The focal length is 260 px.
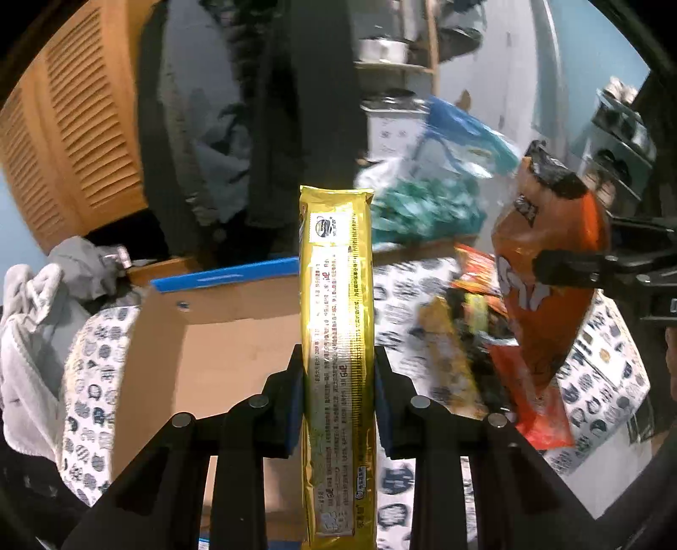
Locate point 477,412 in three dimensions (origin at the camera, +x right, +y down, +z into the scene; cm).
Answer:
(16.0, 14.4, 23.7)

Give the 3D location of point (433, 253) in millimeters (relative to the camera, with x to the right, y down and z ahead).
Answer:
(236, -79, 602)

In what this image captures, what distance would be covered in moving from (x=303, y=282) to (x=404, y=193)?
0.472 metres

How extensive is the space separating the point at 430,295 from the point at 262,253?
568 millimetres

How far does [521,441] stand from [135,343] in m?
0.360

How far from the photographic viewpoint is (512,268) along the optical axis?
13.8cm

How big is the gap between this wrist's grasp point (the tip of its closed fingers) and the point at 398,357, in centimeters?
21.8

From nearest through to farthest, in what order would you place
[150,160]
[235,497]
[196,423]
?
1. [235,497]
2. [196,423]
3. [150,160]

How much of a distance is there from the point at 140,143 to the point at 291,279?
1.659ft

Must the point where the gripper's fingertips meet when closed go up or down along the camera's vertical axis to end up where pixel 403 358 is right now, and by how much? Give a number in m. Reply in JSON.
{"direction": "down", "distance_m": 0.061}

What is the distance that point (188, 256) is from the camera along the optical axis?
2.357ft

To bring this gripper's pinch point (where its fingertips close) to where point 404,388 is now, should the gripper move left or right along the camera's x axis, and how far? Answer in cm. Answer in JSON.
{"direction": "right", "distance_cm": 2.5}

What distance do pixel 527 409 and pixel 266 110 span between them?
2.133ft

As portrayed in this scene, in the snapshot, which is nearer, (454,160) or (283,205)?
(454,160)

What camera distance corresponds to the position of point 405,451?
0.214ft

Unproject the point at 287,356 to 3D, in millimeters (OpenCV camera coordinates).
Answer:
(-68, 98, 342)

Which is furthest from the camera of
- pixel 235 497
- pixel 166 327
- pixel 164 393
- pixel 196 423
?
pixel 166 327

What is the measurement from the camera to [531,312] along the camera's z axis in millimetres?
134

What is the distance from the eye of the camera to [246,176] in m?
0.545

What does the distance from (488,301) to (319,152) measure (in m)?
0.381

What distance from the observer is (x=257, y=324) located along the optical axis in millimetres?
378

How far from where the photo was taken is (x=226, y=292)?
32.7cm

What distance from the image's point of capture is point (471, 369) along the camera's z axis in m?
0.272

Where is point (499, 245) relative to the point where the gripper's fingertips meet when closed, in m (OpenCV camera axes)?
(0.107, -0.061, 0.015)

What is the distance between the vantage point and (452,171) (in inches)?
18.64

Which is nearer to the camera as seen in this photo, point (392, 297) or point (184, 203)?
point (392, 297)
